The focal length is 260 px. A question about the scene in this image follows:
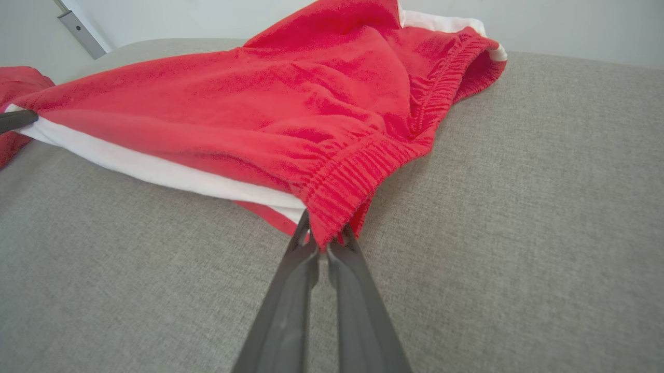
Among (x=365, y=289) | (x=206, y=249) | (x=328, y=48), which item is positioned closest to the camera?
(x=365, y=289)

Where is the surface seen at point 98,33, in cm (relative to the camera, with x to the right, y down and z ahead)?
(-68.5, -44.9, 70.9)

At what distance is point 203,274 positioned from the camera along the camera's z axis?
4.93 inches

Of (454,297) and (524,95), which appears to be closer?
(454,297)

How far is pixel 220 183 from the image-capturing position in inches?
5.65

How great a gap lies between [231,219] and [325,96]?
9.6 centimetres

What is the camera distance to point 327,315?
0.105 metres

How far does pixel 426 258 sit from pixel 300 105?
0.397 feet

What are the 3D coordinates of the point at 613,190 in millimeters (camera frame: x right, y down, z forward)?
(137, 2, 117)

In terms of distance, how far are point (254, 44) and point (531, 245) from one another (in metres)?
0.264

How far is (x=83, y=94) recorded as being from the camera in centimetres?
20.5

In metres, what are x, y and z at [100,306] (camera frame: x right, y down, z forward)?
(-0.121, 0.064, 0.128)

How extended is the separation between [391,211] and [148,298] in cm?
13.0

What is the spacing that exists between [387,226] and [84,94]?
266 millimetres

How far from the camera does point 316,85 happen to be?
0.178m

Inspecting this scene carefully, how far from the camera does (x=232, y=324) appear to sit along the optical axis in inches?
4.36

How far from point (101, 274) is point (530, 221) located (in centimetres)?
22.3

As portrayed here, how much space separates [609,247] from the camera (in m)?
0.102

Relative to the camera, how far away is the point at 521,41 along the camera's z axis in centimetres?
32.4

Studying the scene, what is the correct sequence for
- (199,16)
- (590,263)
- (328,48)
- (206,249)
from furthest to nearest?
(199,16) > (328,48) > (206,249) > (590,263)

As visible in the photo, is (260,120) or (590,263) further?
(260,120)

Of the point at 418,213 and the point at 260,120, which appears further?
the point at 260,120

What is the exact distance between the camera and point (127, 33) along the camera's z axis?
0.683 meters
